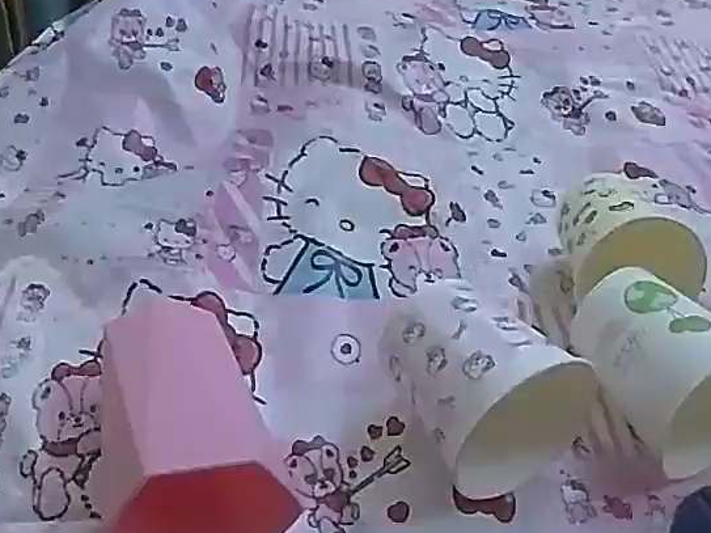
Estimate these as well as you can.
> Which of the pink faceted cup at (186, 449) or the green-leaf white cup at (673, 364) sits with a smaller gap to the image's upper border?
The green-leaf white cup.
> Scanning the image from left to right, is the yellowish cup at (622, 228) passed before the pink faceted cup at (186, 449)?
No.
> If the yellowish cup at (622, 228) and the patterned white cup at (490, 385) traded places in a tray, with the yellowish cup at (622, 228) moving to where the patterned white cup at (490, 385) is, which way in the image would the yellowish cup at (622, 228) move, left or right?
Left.
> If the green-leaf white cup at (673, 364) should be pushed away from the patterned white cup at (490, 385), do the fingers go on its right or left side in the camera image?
Left.
